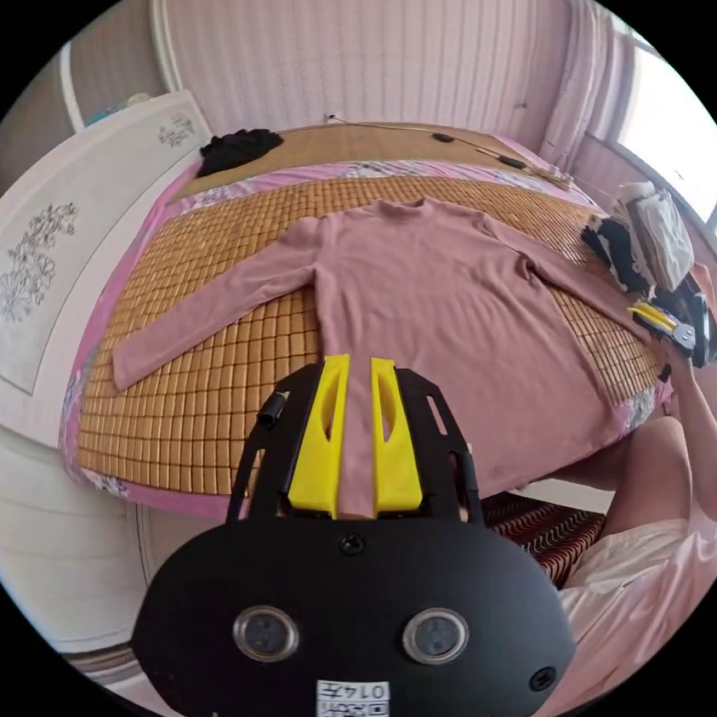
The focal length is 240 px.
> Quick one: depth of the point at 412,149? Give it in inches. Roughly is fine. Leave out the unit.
33
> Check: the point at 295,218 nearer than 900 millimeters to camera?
Yes
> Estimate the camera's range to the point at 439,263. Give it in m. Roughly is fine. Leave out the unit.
0.46
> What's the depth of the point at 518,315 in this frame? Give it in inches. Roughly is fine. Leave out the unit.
16
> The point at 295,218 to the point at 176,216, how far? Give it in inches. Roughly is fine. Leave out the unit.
23
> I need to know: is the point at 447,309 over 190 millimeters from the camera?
Yes
